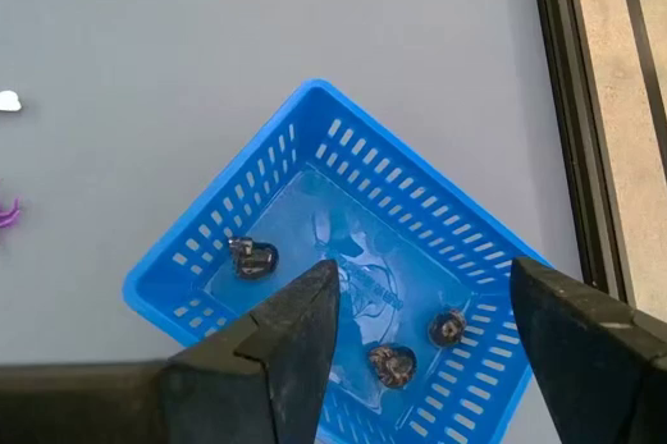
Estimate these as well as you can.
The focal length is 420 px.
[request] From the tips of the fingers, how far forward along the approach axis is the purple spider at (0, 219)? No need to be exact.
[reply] ~7 centimetres
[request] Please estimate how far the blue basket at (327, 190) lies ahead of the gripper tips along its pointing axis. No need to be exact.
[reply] ~12 centimetres
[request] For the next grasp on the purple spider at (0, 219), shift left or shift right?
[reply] Left
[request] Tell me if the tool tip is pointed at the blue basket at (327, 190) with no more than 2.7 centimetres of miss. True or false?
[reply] False
